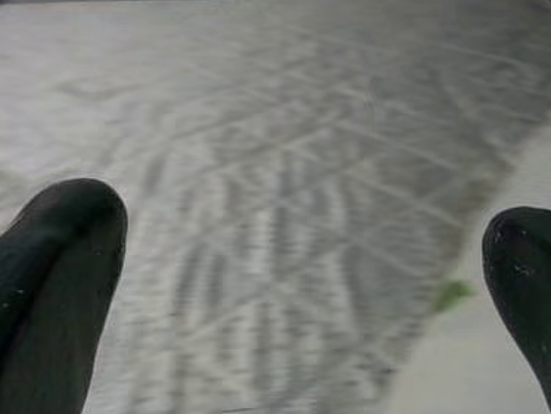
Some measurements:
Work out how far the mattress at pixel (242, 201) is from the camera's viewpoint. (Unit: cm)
62.5 cm.
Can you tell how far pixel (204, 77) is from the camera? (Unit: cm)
92.3 cm.
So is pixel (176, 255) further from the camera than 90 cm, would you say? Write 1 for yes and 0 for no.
0
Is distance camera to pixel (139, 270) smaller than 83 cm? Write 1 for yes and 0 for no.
1
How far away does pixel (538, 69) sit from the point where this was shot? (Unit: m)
0.915 m.
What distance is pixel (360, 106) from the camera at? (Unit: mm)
819 mm.
